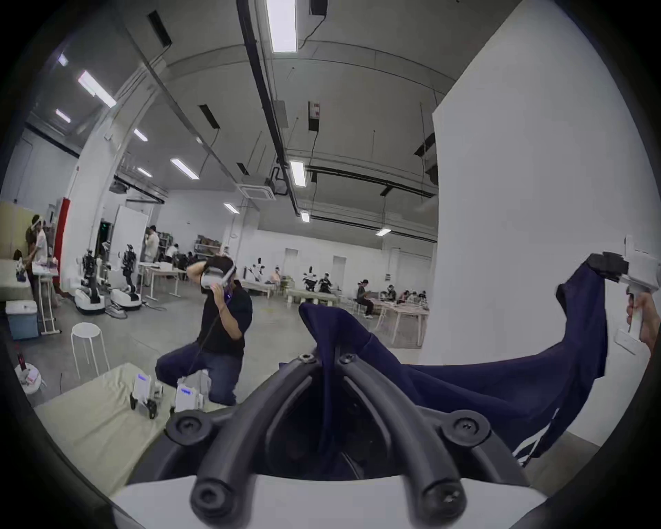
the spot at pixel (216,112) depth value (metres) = 3.95
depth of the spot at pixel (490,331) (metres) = 0.76
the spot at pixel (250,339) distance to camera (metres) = 2.98
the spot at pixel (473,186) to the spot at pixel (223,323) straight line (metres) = 1.86
